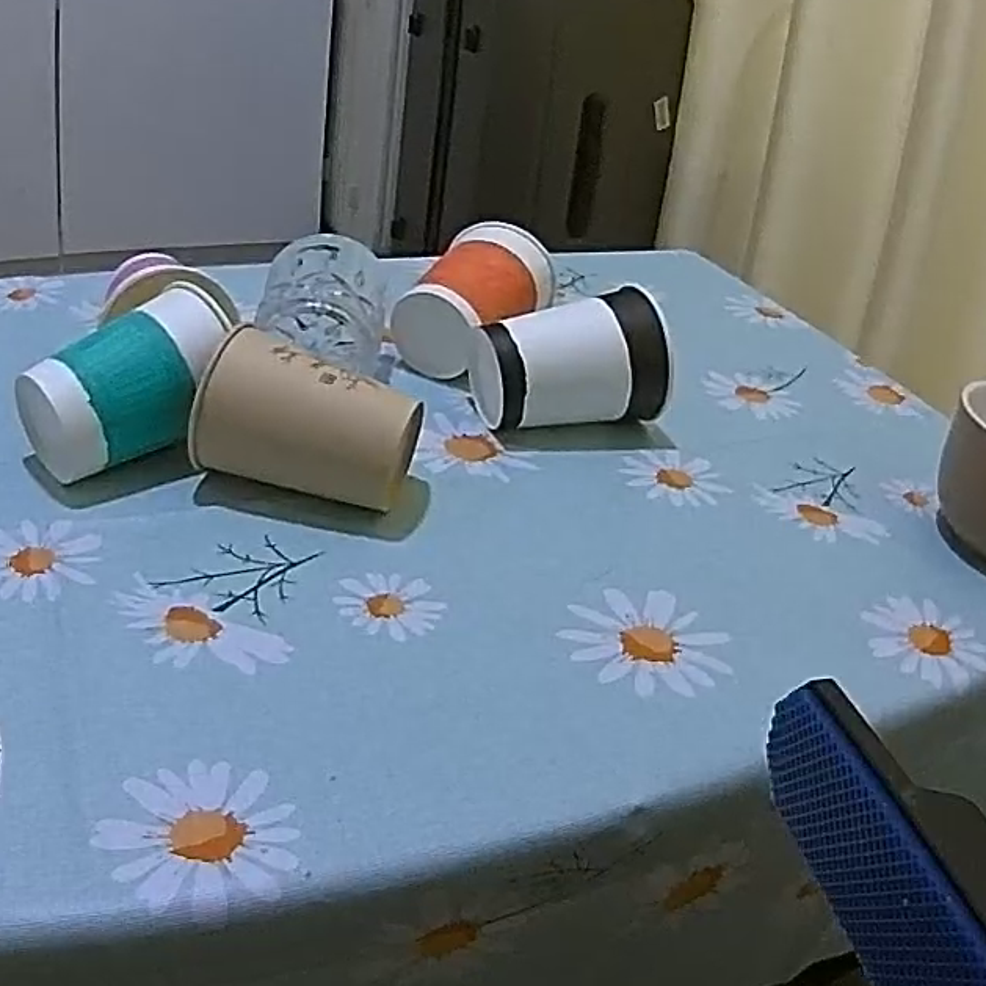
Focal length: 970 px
Input: Tapping the kraft paper cup located at (292, 419) on its left edge sends it which way, toward the centre or away from the centre of the image?
Output: toward the centre
Input: Suppose a calibration error shifted a marker from the teal-banded cup located at (110, 398) to the kraft paper cup located at (292, 419). In which direction is the shift, right or left?
Output: right
